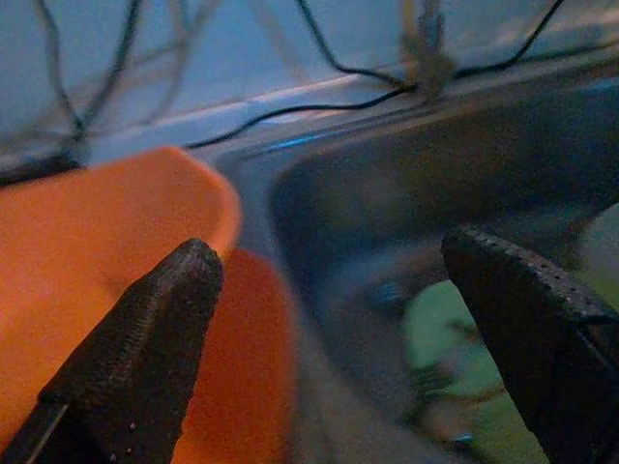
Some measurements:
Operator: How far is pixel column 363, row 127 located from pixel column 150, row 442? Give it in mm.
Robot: 413
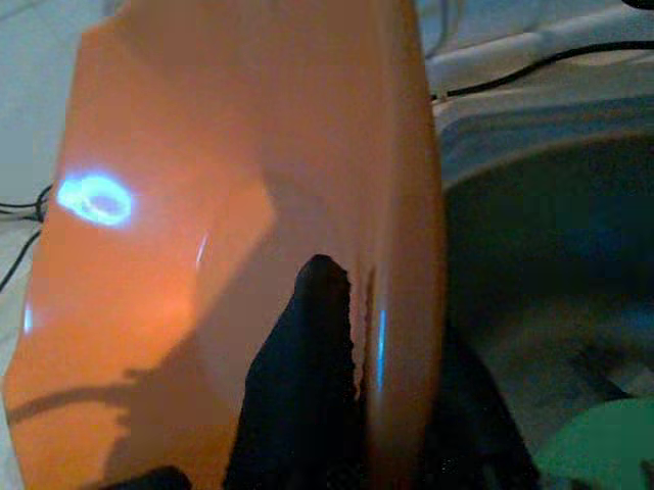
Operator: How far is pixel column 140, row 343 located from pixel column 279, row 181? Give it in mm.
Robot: 102
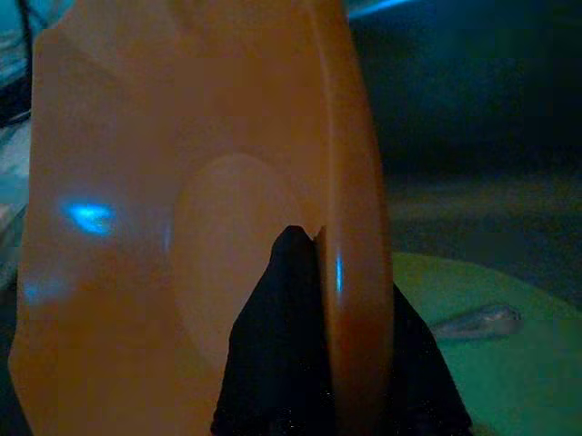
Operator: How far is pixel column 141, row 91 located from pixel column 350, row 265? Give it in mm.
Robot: 147
